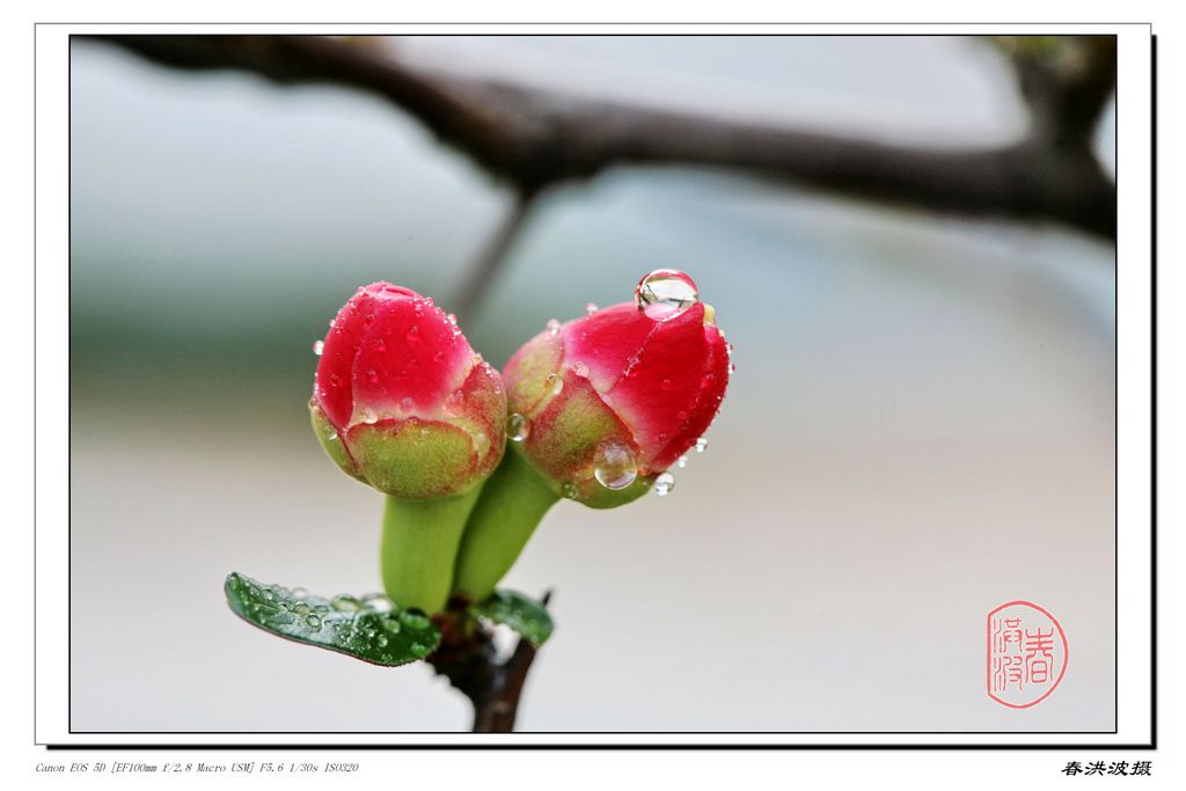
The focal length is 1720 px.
Measured end to end, the flower cluster is approximately 27 millimeters.
To fit around the flower bud at <620, 390>, the fingers should spread 12 millimeters.
From the look of it, the flower cluster is 118 millimeters from the camera.
In the real scene, the flower bud at <620, 390> and the flower cluster at <541, 404> are separated by 6 millimeters, point to point.
The flower bud at <620, 390> lies at roughly 115 millimeters from the camera.
